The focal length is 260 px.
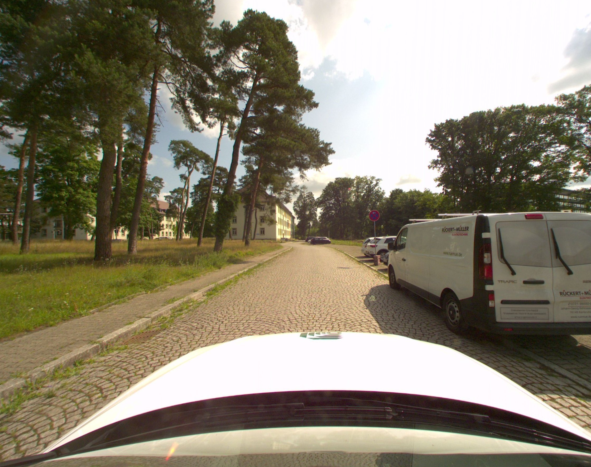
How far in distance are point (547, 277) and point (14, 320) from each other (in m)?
8.38

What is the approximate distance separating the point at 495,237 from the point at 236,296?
18.9ft

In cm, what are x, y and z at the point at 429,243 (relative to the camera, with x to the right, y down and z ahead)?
(269, 20, 486)

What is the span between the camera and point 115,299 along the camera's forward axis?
633cm

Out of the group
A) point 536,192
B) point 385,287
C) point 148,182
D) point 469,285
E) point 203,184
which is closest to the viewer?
point 469,285

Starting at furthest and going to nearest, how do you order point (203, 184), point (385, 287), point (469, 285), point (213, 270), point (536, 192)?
1. point (203, 184)
2. point (536, 192)
3. point (213, 270)
4. point (385, 287)
5. point (469, 285)

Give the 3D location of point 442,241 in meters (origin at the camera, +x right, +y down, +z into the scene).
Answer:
(2.65, 0.14, 4.34)

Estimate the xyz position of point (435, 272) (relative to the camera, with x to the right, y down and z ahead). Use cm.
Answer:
(263, 73, 455)

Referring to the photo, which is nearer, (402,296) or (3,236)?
(402,296)

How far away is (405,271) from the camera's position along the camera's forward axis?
6.24 m

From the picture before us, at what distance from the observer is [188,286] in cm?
827

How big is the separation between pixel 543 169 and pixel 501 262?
2381 inches

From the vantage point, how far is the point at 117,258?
50.2 ft

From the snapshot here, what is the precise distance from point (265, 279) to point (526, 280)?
25.2 ft

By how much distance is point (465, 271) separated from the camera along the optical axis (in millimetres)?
3636

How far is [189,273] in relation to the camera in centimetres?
991

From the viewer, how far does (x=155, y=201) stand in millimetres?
73330

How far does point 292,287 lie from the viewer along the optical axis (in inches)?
309

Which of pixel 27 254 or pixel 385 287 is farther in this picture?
pixel 27 254

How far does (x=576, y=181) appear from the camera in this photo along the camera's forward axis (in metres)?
43.4

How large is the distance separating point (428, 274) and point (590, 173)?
186 feet

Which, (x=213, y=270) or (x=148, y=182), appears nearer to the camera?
(x=213, y=270)

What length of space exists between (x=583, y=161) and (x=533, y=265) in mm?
59793
